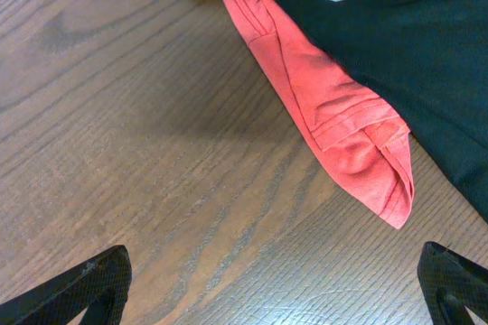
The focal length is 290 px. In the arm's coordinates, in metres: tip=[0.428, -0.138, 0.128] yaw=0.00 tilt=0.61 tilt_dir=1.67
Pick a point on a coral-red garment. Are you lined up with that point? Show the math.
Coral-red garment: pixel (351, 126)
Spot straight below the gripper: (285, 236)
Error right in the picture ~ 0.050 m
Error up in the picture ~ 0.079 m
Picture right, in the arm's axes = (cos(yaw), sin(yaw)) = (cos(0.00), sin(0.00)) = (1.000, 0.000)
Picture up, in the arm's axes = (-sin(yaw), cos(yaw)) = (0.000, 1.000)
Move = error right * picture right + error up * picture up = 0.050 * (1.000, 0.000) + 0.079 * (0.000, 1.000) = (0.050, 0.079) m
New position = tip + move = (0.428, -0.138) + (0.050, 0.079) = (0.478, -0.059) m
Length of the move = sqrt(0.050**2 + 0.079**2) = 0.093 m
Lined up (within 0.02 m)? 0.093 >= 0.02, so no
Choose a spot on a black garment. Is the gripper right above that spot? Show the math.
Black garment: pixel (458, 58)
Spot straight below the gripper: (285, 236)
Error right in the picture ~ 0.137 m
Error up in the picture ~ 0.137 m
Picture right, in the arm's axes = (cos(yaw), sin(yaw)) = (cos(0.00), sin(0.00)) = (1.000, 0.000)
Picture up, in the arm's axes = (-sin(yaw), cos(yaw)) = (0.000, 1.000)
Move = error right * picture right + error up * picture up = 0.137 * (1.000, 0.000) + 0.137 * (0.000, 1.000) = (0.137, 0.137) m
New position = tip + move = (0.428, -0.138) + (0.137, 0.137) = (0.565, -0.001) m
Length of the move = sqrt(0.137**2 + 0.137**2) = 0.194 m
Lined up (within 0.02 m)? 0.194 >= 0.02, so no
